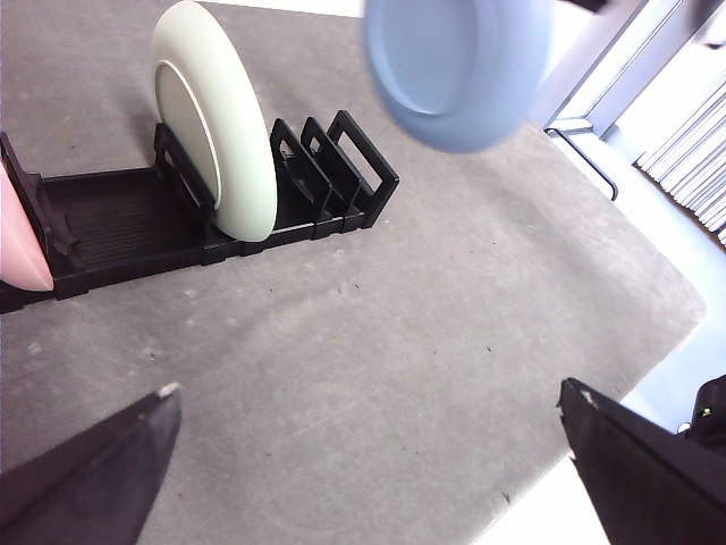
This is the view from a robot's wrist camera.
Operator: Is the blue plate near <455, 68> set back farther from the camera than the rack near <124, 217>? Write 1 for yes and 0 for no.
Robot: 0
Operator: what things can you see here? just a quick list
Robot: black rack, pink, green and blue dishes, grey surface
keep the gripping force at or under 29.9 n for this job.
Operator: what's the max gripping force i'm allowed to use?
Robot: 29.9 n
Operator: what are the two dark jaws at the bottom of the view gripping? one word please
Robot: nothing
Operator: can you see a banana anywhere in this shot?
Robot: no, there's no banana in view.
